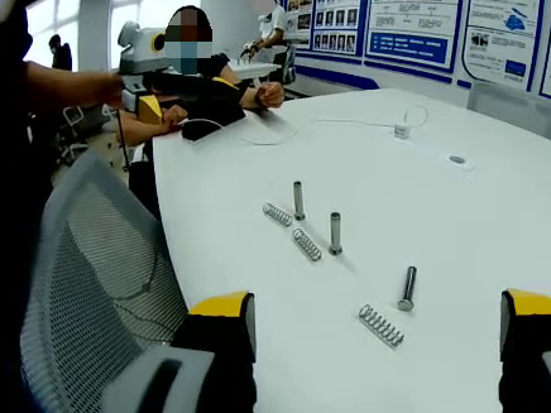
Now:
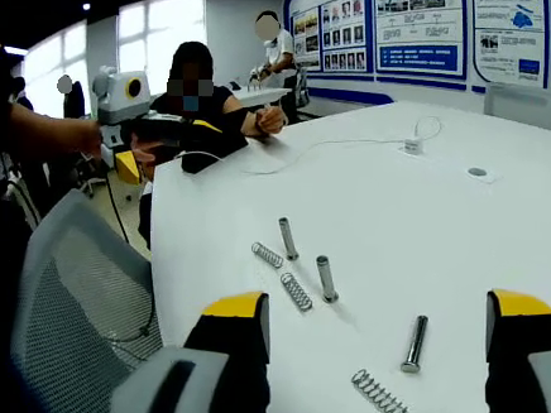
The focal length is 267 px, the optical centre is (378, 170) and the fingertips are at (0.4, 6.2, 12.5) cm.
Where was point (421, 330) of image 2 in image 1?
[412, 278]
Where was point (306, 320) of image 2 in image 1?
[315, 268]
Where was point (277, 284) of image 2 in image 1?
[288, 240]
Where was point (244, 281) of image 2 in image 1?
[256, 239]
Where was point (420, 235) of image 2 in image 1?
[409, 207]
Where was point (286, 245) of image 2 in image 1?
[296, 207]
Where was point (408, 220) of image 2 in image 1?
[399, 194]
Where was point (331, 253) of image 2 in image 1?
[341, 210]
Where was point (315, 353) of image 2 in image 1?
[325, 294]
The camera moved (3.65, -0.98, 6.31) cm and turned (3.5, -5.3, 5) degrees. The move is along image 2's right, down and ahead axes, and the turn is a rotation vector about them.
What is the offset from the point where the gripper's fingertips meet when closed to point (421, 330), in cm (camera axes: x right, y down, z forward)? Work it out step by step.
Match in image 1: (412, 278)
Lens distortion: too large to triangulate
Estimated depth ~ 20.5 cm
Right of the camera ~ 3.8 cm
Down from the camera ~ 14.4 cm
From the fingertips = (right, down, depth) - fingertips = (3.8, 14.4, 20.5) - (0.4, 6.2, 12.5) = (3.4, 8.2, 8.0) cm
Between the fingers? no
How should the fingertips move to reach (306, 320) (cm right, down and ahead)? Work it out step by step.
Match in image 1: (315, 268)
Lens distortion: too large to triangulate
Estimated depth ~ 22.6 cm
Right of the camera ~ -7.1 cm
Down from the camera ~ 14.8 cm
From the fingertips = (right, down, depth) - fingertips = (-7.1, 14.8, 22.6) - (0.4, 6.2, 12.5) = (-7.5, 8.6, 10.1) cm
Between the fingers? no
